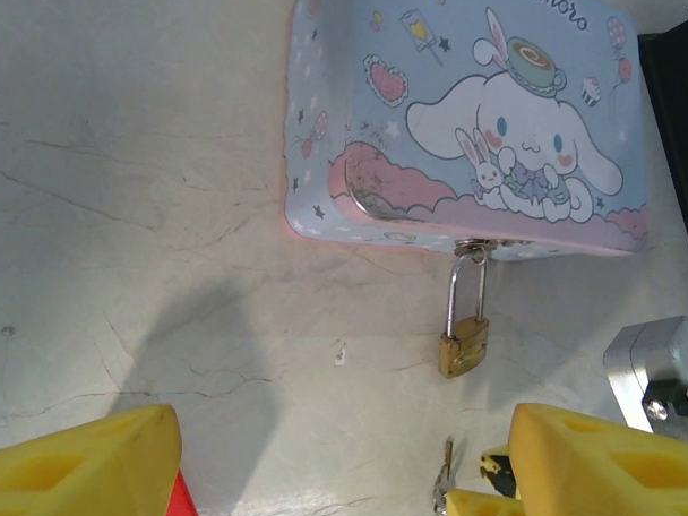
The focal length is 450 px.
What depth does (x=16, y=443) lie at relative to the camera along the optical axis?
0.157 m

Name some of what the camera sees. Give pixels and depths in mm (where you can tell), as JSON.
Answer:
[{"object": "key", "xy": [443, 484]}, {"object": "pastel cartoon tin", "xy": [461, 112], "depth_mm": 173}, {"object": "tiny brass padlock", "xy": [464, 347], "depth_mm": 232}]

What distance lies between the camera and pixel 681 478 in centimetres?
6.6

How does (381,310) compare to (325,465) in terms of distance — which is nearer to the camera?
(325,465)

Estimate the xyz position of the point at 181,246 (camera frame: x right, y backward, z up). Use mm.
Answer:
(-70, -190, 5)

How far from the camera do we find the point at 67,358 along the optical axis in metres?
0.166

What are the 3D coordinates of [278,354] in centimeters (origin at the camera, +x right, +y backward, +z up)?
(-3.0, -20.5, -4.5)

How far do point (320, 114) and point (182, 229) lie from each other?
7.7 centimetres

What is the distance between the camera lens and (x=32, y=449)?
0.070m

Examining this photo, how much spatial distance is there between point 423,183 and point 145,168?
116 mm

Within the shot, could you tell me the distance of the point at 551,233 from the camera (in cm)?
19.1

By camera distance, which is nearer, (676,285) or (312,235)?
(312,235)

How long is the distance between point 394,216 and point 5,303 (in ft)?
0.473

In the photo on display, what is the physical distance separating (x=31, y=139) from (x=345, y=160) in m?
0.123

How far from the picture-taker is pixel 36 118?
170mm

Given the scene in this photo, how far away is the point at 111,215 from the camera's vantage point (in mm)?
179

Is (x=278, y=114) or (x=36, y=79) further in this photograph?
(x=278, y=114)

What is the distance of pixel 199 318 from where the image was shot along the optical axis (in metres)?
0.190
